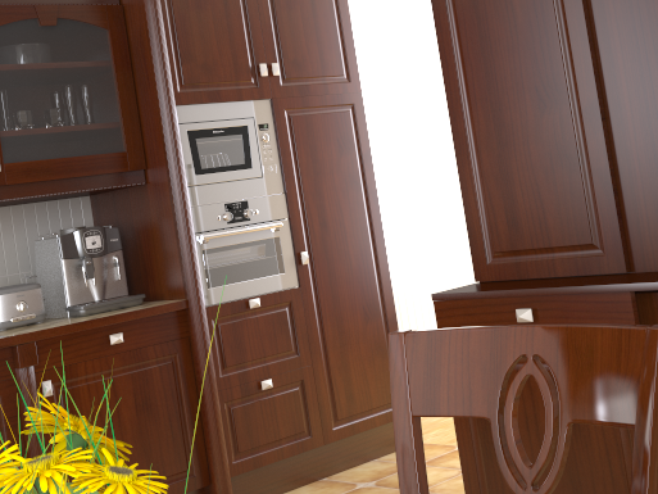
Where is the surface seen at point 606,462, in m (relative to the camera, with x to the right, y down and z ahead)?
(0.66, 0.51, 2.75)

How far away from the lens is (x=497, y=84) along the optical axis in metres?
3.03

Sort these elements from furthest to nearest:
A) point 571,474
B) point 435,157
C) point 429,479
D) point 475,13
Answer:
1. point 435,157
2. point 429,479
3. point 475,13
4. point 571,474

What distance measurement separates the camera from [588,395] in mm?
1061

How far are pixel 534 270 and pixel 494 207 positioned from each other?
21 cm

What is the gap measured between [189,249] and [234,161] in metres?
0.45

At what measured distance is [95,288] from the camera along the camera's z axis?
13.8 feet

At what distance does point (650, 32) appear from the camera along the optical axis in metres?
2.69

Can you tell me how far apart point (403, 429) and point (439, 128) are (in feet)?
16.1

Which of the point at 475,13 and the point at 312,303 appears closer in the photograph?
the point at 475,13

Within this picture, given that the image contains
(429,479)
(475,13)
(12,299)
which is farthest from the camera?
(429,479)

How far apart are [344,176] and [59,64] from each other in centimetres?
130

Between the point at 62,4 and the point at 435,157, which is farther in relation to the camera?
the point at 435,157

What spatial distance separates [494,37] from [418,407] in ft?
6.50

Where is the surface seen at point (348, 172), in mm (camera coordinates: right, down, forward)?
(81, -315, 4774)

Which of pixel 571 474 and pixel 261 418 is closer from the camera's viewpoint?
pixel 571 474

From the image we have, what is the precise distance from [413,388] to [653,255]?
1720mm

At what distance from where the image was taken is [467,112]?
313 cm

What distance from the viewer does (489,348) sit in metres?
1.16

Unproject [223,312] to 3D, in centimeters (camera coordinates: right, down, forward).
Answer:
(-40, 24, 431)

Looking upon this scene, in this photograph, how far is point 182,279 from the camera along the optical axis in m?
4.17

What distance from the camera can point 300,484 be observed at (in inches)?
178

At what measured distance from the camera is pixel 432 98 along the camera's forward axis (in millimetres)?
5993
